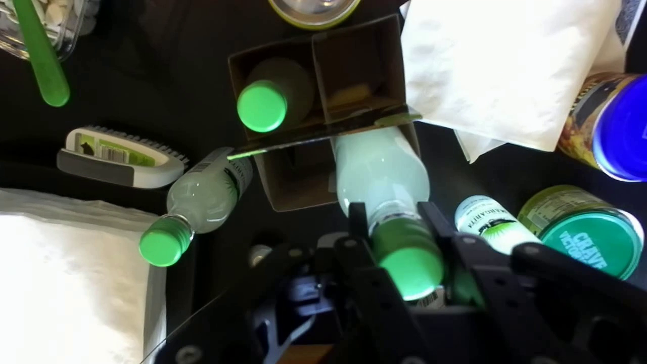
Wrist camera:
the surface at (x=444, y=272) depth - 0.136 m
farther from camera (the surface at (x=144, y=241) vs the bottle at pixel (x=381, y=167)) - The surface at (x=144, y=241)
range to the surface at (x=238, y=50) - 0.342 m
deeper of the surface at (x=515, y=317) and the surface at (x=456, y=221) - The surface at (x=456, y=221)
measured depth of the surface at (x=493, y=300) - 0.091 m
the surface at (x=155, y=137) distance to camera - 0.372 m
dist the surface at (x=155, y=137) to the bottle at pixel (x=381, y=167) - 0.281 m
